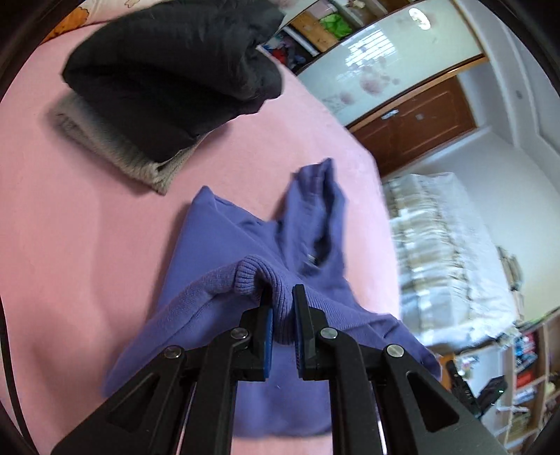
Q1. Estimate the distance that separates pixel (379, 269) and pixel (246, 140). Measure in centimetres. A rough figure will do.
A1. 59 centimeters.

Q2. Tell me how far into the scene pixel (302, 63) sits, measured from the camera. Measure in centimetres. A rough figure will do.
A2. 163 centimeters.

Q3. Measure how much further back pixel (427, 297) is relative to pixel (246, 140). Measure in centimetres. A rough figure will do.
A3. 69 centimeters.

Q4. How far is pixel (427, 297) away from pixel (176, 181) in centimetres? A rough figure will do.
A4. 150 centimeters.

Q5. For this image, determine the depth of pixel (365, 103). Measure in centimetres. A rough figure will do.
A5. 167 centimeters.

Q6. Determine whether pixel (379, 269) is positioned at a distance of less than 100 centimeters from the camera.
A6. Yes.

